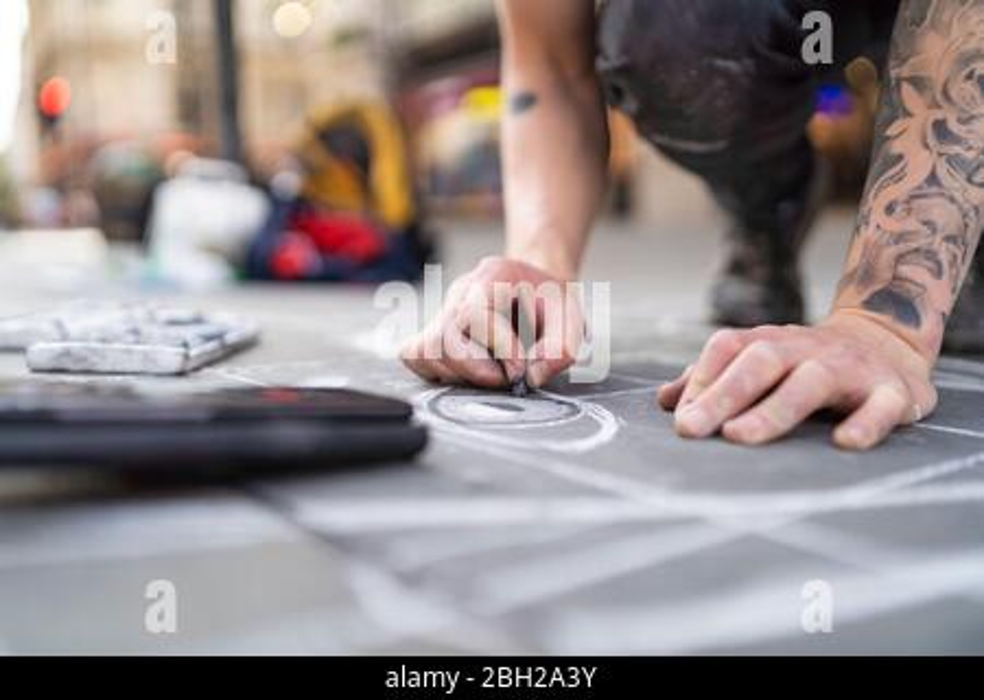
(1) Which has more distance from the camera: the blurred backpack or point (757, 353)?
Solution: Between point (757, 353) and the blurred backpack, the more distant from the lens is the blurred backpack.
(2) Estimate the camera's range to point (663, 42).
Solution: The range from the camera to point (663, 42) is 1.63 m.
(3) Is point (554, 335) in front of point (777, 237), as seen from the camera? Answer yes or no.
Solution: Yes.
